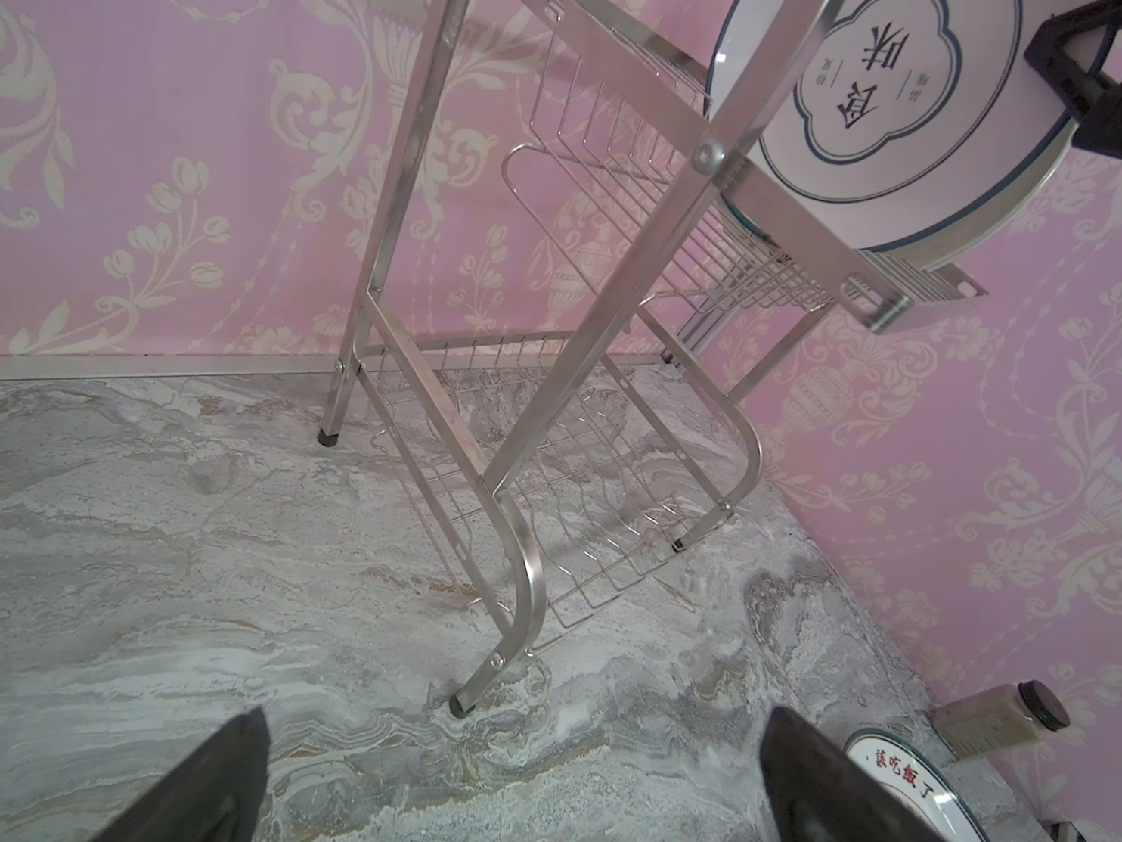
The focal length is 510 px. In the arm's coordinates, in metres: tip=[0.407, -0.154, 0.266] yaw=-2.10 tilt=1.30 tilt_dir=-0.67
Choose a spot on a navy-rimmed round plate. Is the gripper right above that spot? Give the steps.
Navy-rimmed round plate: pixel (915, 127)
Where the gripper would land: below the image
Offset right in the image: about 0.219 m
Offset up in the image: about 0.318 m
Image right, in the arm's axes = (cos(yaw), sin(yaw)) = (cos(-2.10), sin(-2.10)) = (-0.505, -0.863)
Image up, in the arm's axes = (-sin(yaw), cos(yaw)) = (0.863, -0.505)
Move = offset right * image right + offset up * image up = 0.219 * (-0.505, -0.863) + 0.318 * (0.863, -0.505) = (0.164, -0.350) m
New position = tip + move = (0.407, -0.154) + (0.164, -0.350) = (0.571, -0.504) m
Distance to move = sqrt(0.164^2 + (-0.350)^2) = 0.387 m
Lined up (within 0.02 m)? 0.387 >= 0.02, so no
